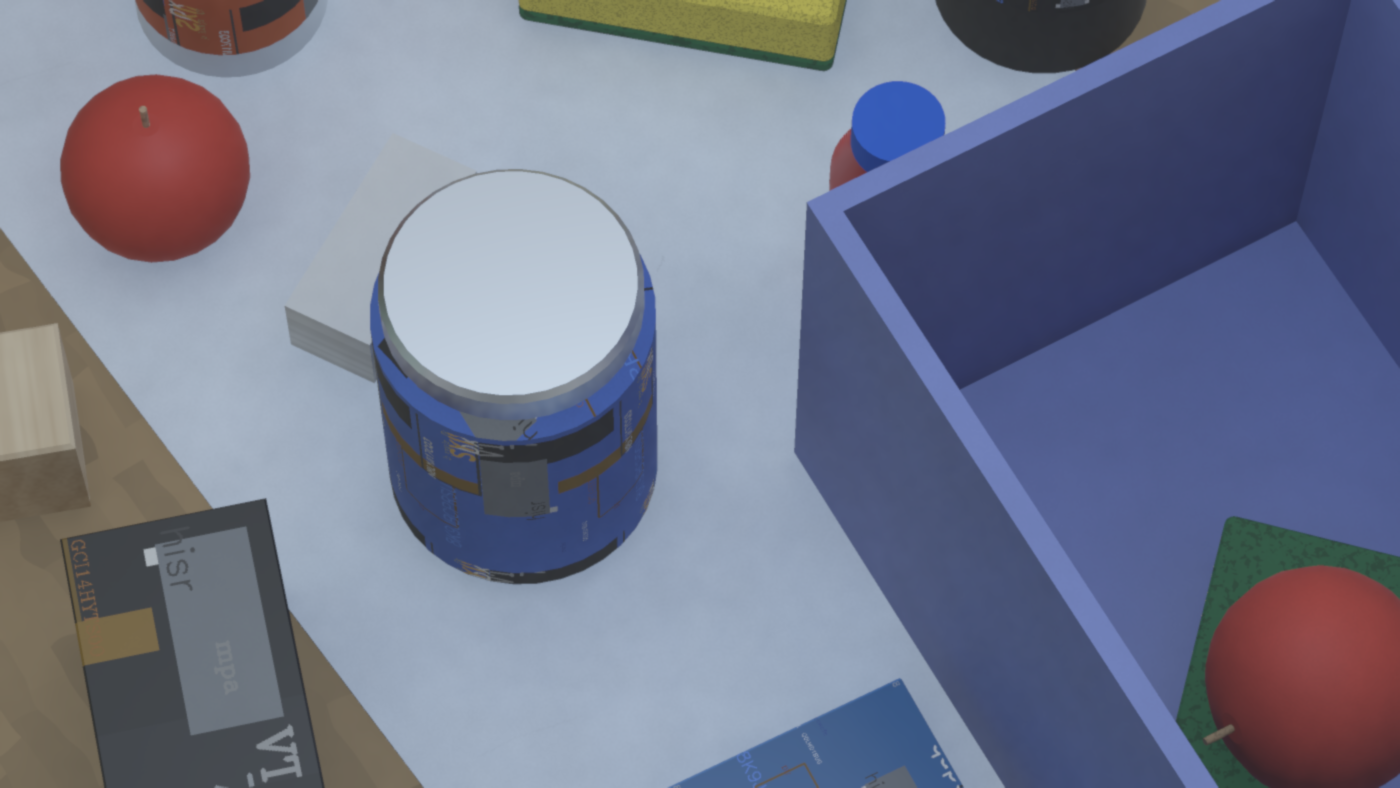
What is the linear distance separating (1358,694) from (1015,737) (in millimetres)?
114

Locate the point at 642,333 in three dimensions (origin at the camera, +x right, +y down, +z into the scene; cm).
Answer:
(-1.8, -1.9, 140.0)

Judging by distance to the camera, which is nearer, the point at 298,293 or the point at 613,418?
the point at 613,418

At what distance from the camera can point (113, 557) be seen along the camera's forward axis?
4.642 feet

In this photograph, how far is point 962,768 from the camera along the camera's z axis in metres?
1.459

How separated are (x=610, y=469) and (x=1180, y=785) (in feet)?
0.788

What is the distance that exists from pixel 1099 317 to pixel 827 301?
17.0cm

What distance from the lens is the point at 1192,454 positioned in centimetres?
150.7

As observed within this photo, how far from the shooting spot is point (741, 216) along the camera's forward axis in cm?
155.0

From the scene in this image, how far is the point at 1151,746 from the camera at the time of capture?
1286 mm

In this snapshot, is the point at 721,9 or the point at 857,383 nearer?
the point at 857,383

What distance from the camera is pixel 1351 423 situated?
1.512 meters

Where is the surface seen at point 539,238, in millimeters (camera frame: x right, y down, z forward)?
(-49, -48, 1395)

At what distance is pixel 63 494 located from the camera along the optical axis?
4.881 feet

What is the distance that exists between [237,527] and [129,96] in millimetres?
170

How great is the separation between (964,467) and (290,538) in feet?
0.882

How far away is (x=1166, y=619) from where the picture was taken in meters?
1.479

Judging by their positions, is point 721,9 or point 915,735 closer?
point 915,735

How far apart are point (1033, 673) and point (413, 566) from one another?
233 millimetres

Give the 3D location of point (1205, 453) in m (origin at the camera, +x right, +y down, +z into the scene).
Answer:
(0.168, 0.020, 1.507)

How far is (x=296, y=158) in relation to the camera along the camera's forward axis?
156.0cm
